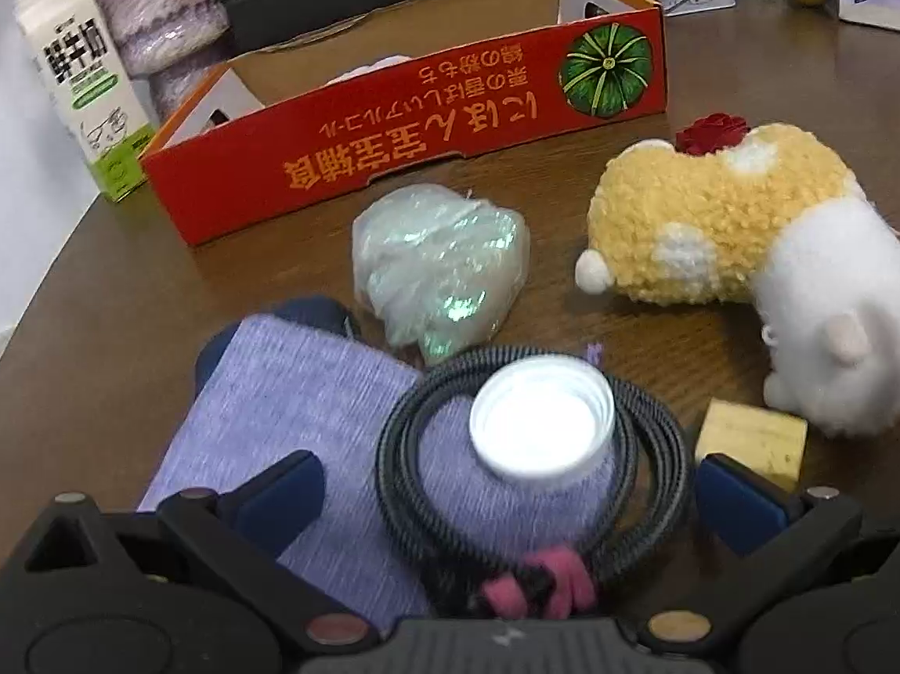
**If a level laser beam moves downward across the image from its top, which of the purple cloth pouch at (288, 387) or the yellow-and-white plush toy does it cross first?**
the yellow-and-white plush toy

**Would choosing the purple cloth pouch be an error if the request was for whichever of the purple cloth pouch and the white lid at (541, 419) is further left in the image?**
no

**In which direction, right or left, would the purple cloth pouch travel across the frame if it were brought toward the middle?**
right

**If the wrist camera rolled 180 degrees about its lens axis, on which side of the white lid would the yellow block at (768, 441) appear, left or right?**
left

